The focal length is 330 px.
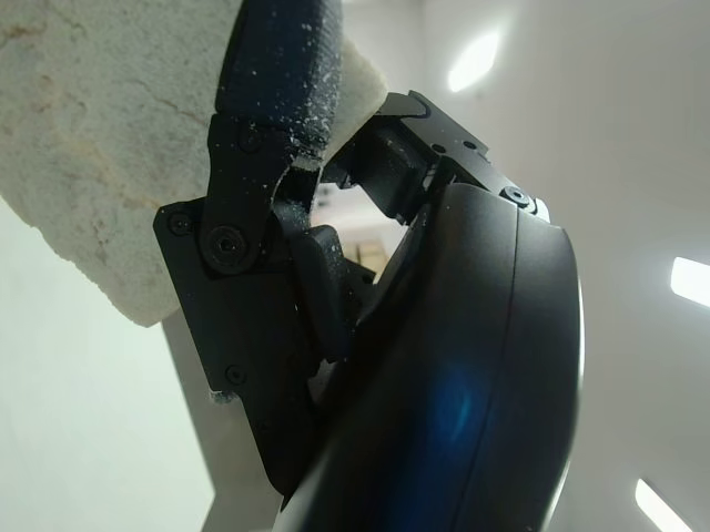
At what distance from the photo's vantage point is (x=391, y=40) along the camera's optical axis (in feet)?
12.54

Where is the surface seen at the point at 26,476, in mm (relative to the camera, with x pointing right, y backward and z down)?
(-306, -307, 209)

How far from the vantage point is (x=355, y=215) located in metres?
3.67

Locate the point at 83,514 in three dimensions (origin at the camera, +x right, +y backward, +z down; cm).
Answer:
(-29.1, -36.1, 28.6)

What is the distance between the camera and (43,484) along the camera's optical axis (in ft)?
1.06

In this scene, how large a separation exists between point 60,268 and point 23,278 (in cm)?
5.0

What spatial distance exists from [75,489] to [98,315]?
20.2cm

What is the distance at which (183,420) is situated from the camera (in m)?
0.59

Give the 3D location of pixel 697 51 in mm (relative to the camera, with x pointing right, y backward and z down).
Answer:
(2002, -1765, -1181)

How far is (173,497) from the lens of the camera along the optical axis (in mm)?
523

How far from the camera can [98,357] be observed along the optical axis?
1.415ft

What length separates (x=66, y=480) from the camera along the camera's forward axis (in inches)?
13.79

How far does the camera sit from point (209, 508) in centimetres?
62.0

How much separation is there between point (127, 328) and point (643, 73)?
9.935 ft

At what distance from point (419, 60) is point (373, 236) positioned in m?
2.17

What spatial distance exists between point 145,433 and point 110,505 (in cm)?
10.1

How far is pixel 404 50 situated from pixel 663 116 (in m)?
2.73

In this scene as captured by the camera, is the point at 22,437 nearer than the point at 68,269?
Yes

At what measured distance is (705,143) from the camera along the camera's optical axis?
182.3 cm
